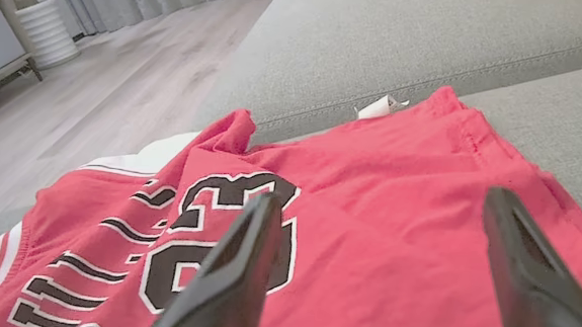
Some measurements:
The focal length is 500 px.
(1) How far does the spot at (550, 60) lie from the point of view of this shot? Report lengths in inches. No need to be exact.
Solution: ~19 in.
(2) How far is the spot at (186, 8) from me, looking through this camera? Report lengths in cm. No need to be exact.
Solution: ~377 cm.
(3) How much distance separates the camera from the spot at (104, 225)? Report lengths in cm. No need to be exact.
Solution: ~32 cm.
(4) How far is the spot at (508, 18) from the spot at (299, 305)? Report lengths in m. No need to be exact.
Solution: ~0.47 m.
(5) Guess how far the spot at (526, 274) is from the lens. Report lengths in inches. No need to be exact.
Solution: ~3 in.
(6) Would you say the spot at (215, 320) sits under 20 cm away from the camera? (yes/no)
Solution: Yes.
